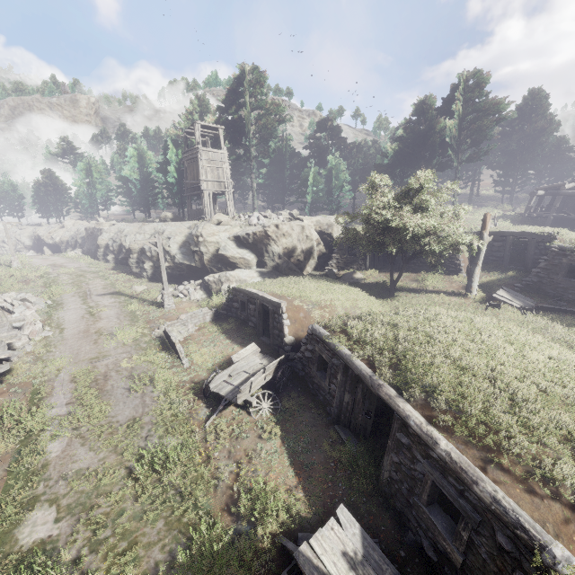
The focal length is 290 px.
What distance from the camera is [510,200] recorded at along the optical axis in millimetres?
45250

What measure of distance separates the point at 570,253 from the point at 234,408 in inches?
725

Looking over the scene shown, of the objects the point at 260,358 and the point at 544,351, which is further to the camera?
the point at 260,358

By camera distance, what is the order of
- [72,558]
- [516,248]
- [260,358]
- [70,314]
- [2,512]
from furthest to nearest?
[516,248] → [70,314] → [260,358] → [2,512] → [72,558]

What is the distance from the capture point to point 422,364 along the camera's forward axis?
26.5 ft

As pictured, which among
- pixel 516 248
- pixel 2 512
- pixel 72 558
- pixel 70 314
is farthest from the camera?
pixel 516 248

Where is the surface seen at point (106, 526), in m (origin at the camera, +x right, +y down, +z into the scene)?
(-4.42, 5.82, 7.01)

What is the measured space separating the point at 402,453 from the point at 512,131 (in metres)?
53.3

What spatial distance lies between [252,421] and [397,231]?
12147 mm

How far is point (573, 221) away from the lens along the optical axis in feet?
97.9

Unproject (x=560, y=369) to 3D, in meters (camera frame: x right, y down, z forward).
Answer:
(7.33, 2.21, 7.73)

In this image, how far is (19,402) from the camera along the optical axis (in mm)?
11008

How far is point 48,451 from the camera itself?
8.91 metres

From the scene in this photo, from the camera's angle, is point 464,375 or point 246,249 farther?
point 246,249

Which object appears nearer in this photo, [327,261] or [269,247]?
[269,247]

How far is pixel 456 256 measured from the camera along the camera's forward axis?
1984 centimetres

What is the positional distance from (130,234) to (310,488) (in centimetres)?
3147

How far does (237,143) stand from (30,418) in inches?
1253

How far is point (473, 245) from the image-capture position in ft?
51.2

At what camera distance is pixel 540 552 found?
4.11m

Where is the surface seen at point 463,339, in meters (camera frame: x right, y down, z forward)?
(5.47, 1.61, 8.95)

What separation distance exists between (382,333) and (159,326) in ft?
40.4

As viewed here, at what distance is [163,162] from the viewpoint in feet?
122
